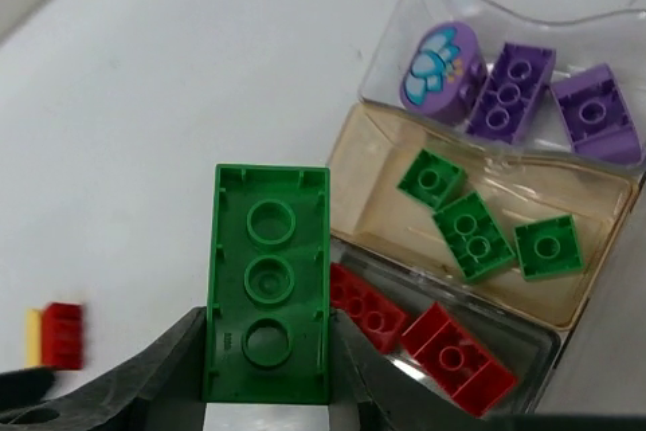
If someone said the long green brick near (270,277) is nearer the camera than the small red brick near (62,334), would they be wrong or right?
right
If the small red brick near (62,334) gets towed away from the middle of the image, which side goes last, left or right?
right
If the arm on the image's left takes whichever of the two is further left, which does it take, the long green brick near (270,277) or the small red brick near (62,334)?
the small red brick
